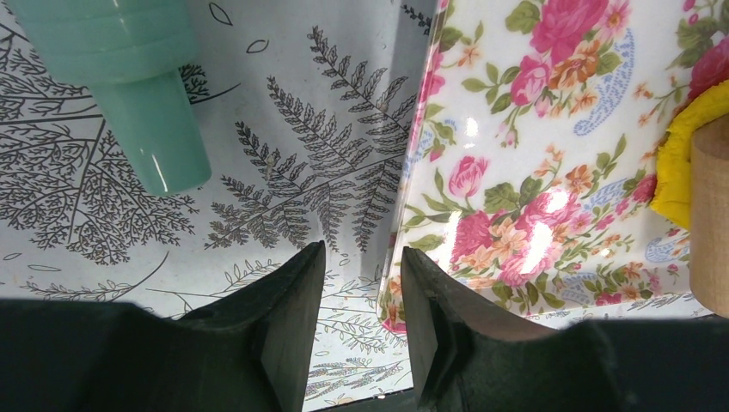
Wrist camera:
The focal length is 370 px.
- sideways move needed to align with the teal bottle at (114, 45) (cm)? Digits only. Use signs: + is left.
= 4.9
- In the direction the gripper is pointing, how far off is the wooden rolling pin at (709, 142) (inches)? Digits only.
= 1.4
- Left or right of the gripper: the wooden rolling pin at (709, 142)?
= right
